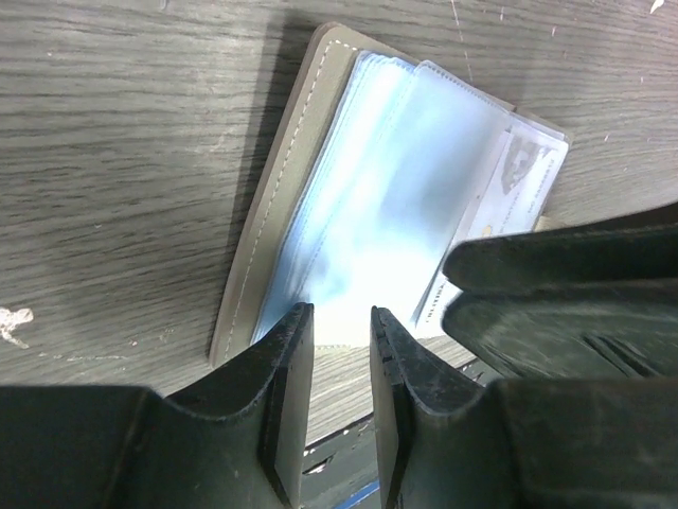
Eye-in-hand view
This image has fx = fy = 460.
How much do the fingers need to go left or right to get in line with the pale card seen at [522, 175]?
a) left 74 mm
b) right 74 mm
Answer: b
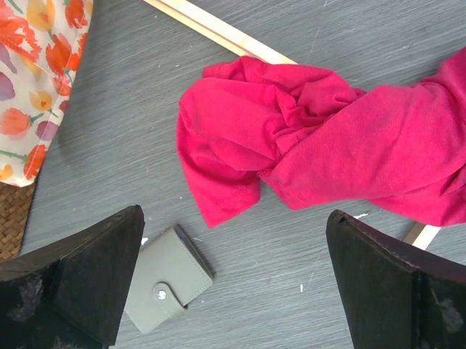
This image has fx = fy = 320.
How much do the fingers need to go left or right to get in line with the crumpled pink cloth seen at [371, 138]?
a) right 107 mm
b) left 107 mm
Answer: a
